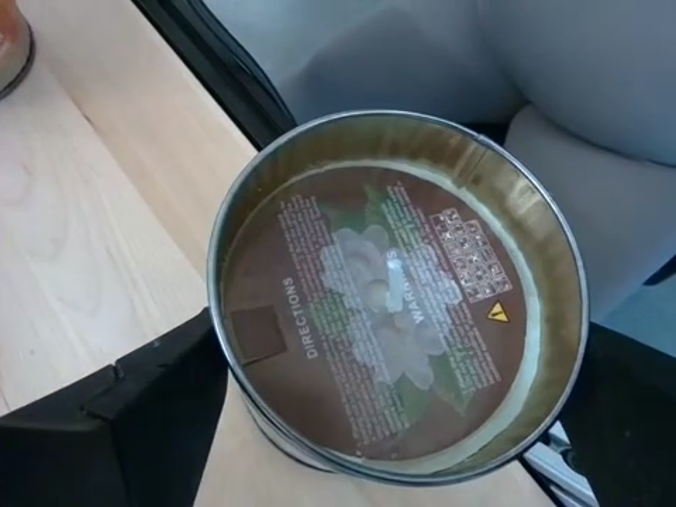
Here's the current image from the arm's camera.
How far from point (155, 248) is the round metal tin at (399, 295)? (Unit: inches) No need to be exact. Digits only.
4

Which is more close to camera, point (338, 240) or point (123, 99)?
point (338, 240)

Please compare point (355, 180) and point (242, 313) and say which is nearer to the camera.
point (242, 313)

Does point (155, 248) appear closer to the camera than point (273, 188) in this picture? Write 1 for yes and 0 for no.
0

